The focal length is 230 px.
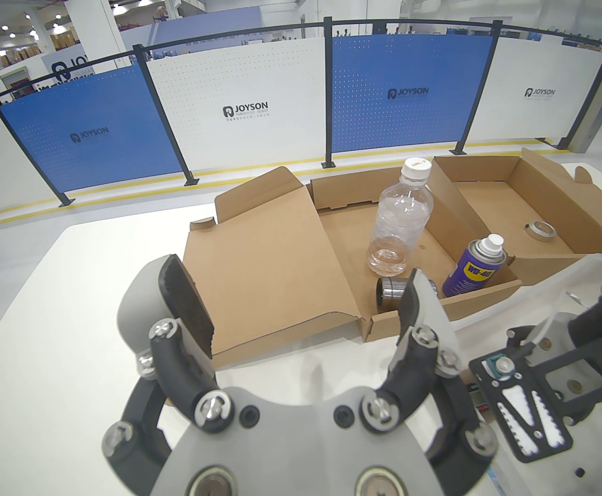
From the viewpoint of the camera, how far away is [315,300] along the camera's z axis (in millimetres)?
286

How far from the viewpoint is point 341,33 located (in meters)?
1.69

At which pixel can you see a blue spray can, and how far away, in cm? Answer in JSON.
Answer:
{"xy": [475, 267], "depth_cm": 27.2}

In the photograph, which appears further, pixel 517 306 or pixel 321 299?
pixel 517 306

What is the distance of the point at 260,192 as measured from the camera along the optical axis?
46.1cm

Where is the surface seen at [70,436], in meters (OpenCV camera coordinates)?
(-0.280, 0.224, 0.246)

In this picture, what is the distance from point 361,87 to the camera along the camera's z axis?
1876 millimetres

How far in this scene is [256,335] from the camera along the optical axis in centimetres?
27.9

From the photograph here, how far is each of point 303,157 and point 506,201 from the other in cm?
205.4

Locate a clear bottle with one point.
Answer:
(400, 220)

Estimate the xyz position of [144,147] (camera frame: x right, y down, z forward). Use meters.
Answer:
(-1.434, -1.032, 2.055)

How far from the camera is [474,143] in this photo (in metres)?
2.27

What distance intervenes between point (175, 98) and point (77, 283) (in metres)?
2.04

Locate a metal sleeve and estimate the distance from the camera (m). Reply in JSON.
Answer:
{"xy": [388, 293], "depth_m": 0.295}

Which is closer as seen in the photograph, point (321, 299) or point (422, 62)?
point (321, 299)

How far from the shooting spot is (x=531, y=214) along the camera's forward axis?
44.3 centimetres

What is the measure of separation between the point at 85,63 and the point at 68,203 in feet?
4.84

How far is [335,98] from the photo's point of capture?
1924 millimetres

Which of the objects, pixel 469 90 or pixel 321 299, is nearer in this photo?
pixel 321 299

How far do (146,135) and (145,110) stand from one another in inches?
8.77
